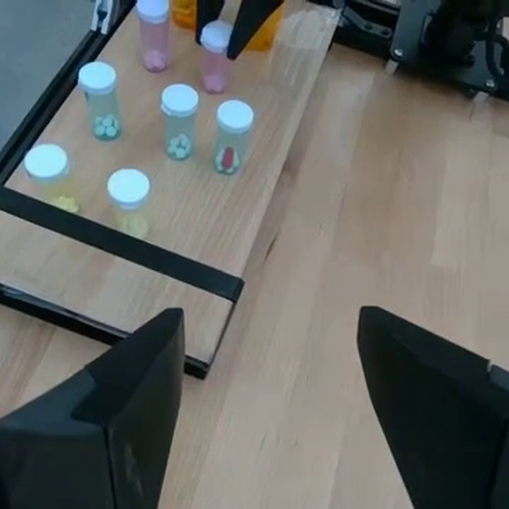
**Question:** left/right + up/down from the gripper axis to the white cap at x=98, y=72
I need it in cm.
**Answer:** Left: 11.3 cm, then up: 6.1 cm

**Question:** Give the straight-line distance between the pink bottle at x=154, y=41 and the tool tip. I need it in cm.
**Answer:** 36.2 cm

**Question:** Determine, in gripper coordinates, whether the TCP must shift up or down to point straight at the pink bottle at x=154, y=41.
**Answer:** Up

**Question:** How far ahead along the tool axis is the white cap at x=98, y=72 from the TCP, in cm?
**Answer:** 26.3 cm

